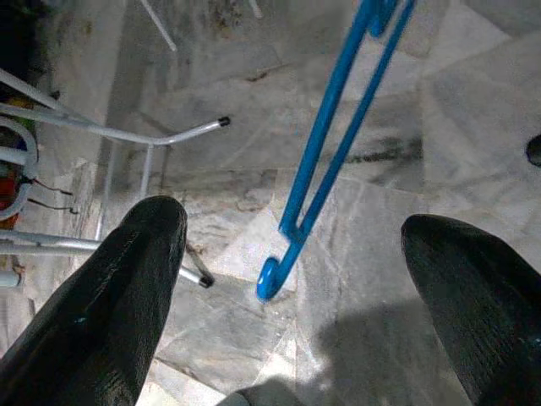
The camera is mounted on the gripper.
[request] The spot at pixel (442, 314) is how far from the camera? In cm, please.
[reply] 8.4 centimeters
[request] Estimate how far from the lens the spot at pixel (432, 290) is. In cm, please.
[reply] 8.8 centimeters
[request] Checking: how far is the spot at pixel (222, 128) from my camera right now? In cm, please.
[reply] 107.5 centimeters
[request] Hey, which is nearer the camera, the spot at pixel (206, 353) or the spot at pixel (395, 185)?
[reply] the spot at pixel (395, 185)
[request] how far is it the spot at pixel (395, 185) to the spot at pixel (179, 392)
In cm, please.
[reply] 82.4 centimeters
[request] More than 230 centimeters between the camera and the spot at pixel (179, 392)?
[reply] no
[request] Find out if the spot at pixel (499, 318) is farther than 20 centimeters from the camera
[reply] no
